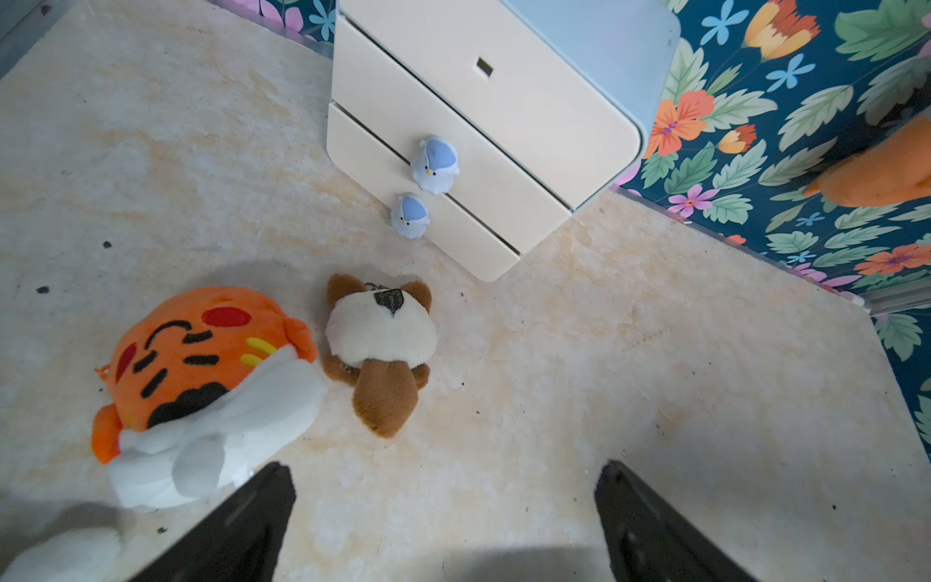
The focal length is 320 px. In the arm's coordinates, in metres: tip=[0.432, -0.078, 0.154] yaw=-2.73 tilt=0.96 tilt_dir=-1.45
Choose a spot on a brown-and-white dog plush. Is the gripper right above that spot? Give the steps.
Brown-and-white dog plush: at (379, 326)
Spot straight below the gripper: (370, 463)
Gap right in the picture ≈ -0.009 m (measured in the arm's xy plane; from this camera angle, the point appears right of the landing spot)
Gap up in the picture ≈ 0.075 m
Picture right, in the arm's axes = (cos(yaw), sin(yaw)) = (cos(-2.73), sin(-2.73)) = (-0.916, -0.400)
Picture up, in the arm's axes = (-sin(yaw), cos(yaw)) = (0.400, -0.916)
Move = gap right · picture right + gap up · picture up = -0.009 · (-0.916, -0.400) + 0.075 · (0.400, -0.916) = (0.038, -0.065) m
New position = tip + move = (0.432, -0.078) + (0.038, -0.065) = (0.470, -0.143) m
Distance to move = √(0.038² + (-0.065)²) = 0.075 m
Lined up (within 0.02 m)? 0.075 ≥ 0.02, so no
